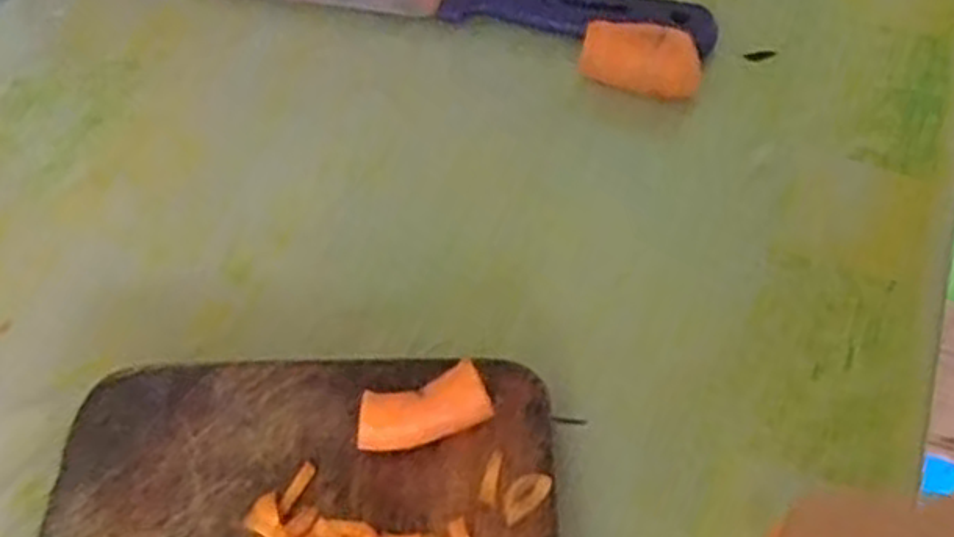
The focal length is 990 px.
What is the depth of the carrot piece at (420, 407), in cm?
27.5
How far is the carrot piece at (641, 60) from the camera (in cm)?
38.0
